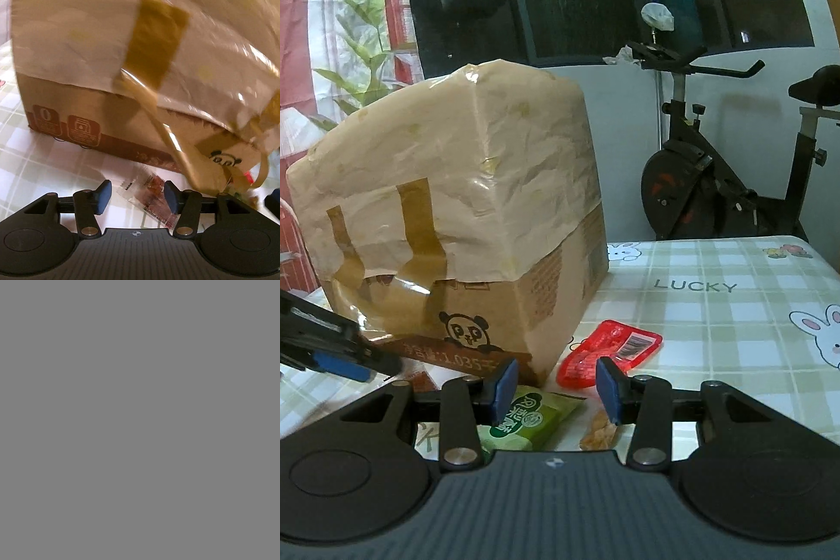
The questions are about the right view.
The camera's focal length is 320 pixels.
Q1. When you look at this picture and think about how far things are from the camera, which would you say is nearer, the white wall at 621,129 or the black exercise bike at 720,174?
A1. The black exercise bike.

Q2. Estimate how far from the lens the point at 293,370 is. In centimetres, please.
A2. 29.2 cm.

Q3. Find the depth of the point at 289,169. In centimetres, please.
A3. 23.1 cm.

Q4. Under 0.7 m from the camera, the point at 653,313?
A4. Yes.

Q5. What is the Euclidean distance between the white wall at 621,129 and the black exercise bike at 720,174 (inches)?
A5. 23.8 in.

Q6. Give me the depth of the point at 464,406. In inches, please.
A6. 3.0 in.

